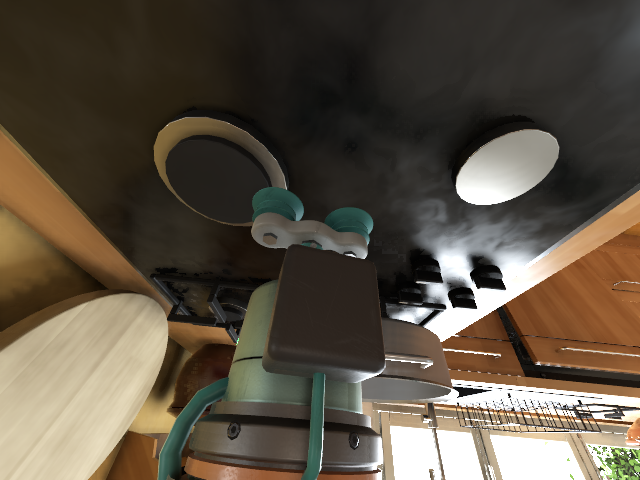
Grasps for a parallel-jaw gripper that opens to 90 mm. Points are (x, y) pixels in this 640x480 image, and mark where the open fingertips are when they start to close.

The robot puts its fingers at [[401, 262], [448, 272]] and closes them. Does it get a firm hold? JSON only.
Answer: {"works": true}

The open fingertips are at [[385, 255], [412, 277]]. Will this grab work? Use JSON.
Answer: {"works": false, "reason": "slips"}

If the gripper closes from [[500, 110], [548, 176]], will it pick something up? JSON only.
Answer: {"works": true}

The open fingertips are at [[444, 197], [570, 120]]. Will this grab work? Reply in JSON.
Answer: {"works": true}

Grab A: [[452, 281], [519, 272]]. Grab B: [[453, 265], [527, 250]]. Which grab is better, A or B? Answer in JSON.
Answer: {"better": "A", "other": "misses"}

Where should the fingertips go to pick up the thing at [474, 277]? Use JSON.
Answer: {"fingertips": [[461, 273], [512, 274]]}

